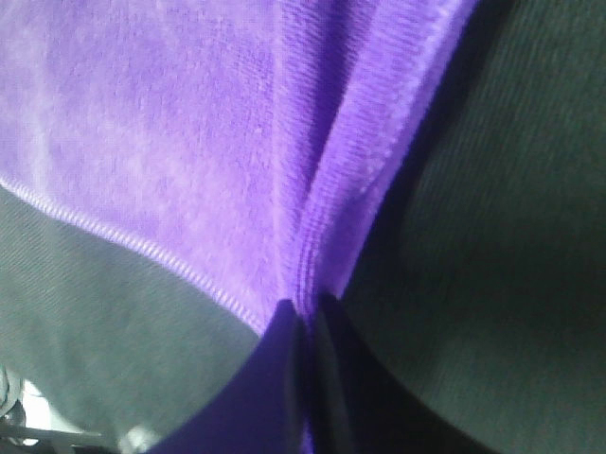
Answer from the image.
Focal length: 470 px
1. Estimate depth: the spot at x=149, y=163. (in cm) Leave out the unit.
15.2
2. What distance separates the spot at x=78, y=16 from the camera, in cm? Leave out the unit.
14.8
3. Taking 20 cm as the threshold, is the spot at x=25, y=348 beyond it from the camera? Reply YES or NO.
YES
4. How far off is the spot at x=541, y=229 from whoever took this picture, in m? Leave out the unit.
0.105
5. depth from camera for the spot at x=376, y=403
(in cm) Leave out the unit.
7.3
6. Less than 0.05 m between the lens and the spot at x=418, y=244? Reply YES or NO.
NO
